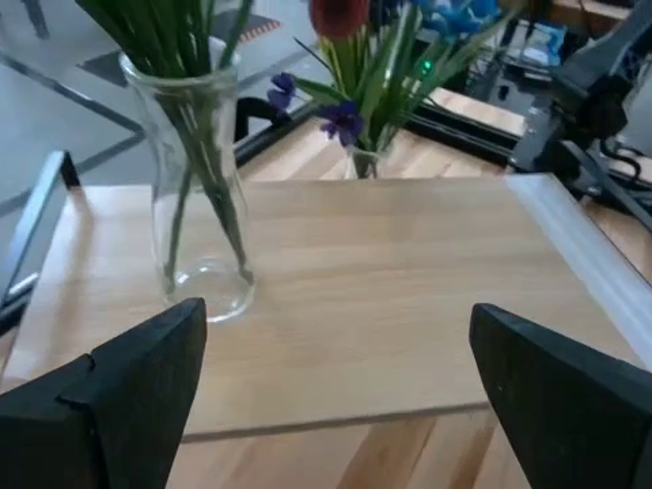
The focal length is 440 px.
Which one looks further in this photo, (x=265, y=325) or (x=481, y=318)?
(x=265, y=325)

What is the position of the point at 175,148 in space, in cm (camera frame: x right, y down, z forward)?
(-6.5, -4.1, 18.7)

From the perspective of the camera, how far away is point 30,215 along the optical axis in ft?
0.824

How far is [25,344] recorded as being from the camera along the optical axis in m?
0.227

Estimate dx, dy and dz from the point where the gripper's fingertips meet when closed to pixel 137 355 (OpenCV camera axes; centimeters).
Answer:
(-3.6, -0.1, -3.8)

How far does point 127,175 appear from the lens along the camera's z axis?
6.214 feet

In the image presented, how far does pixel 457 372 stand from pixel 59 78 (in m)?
2.916

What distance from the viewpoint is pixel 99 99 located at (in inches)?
91.58

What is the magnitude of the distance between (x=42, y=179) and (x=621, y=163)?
0.770 m

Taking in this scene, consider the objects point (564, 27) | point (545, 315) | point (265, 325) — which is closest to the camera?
point (265, 325)

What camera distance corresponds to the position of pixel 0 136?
2009 mm

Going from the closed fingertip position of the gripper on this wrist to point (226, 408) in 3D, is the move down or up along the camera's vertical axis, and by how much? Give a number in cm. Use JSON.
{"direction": "down", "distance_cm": 6.2}

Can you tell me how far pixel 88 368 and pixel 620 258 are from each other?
36.9 cm

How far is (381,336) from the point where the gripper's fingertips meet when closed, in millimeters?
157

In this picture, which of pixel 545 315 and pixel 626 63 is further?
pixel 626 63

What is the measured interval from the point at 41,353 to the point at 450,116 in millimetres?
684

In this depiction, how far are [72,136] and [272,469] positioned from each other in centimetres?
221.4

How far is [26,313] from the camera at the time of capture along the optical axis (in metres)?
0.241

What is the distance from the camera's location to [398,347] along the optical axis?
0.842 ft

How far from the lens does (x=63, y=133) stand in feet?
6.797

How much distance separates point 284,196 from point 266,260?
7.0cm

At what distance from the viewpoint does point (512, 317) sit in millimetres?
99

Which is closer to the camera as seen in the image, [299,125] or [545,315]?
[545,315]

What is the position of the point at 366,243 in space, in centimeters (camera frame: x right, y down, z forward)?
(2.8, 0.0, 31.5)

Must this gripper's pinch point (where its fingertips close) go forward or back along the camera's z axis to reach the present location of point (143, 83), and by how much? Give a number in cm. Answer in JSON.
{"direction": "forward", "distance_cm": 5.1}

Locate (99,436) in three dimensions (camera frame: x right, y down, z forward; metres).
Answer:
(-0.032, 0.027, 0.059)

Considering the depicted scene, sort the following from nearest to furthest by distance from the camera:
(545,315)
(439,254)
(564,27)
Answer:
1. (545,315)
2. (439,254)
3. (564,27)
